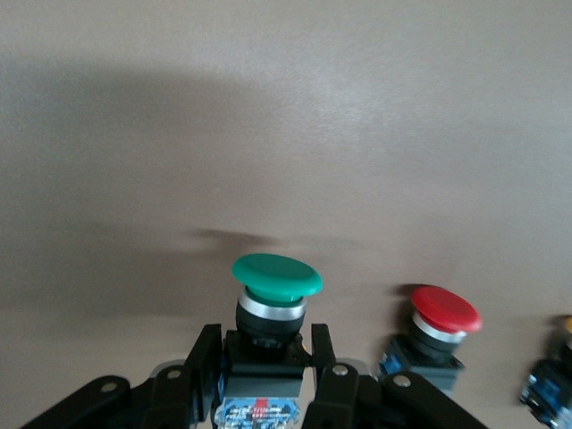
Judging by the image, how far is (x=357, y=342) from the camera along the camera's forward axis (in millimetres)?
216

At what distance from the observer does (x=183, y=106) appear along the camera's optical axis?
0.161 m

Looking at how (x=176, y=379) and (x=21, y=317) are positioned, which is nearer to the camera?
(x=176, y=379)

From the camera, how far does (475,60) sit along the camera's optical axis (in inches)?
6.82

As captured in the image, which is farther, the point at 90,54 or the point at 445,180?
the point at 445,180

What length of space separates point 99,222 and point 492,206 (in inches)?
8.49

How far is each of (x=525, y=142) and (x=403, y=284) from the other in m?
0.105

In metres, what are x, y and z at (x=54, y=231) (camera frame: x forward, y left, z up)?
(0.169, 0.115, -0.007)

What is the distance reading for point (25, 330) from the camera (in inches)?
7.18

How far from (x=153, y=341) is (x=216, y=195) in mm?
94

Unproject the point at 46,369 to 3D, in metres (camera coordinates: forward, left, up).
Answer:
(0.191, 0.135, -0.086)

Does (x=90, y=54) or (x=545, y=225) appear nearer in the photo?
(x=90, y=54)

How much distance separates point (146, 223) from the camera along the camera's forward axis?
17.5 cm

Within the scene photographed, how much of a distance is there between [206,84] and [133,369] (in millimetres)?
164

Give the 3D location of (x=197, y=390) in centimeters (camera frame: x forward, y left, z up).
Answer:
(12.0, 3.2, -6.1)

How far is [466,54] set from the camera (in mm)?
172

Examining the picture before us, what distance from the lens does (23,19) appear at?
0.465 feet

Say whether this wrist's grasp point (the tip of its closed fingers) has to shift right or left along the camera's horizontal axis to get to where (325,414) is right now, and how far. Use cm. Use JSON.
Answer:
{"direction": "right", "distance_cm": 2.0}

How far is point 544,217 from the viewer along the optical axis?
0.682 ft

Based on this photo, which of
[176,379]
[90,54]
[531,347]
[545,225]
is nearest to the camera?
[176,379]

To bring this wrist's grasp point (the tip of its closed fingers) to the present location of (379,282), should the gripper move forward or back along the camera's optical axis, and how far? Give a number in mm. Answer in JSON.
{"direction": "forward", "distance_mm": 41}

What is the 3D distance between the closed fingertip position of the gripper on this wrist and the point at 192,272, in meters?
0.055

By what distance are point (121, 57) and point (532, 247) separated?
9.86 inches

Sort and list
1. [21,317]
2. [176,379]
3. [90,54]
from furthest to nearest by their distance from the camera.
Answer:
[21,317]
[90,54]
[176,379]

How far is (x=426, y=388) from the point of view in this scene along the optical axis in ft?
0.341

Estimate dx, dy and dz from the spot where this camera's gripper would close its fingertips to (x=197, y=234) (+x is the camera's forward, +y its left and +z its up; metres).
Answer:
(0.016, 0.037, 0.050)
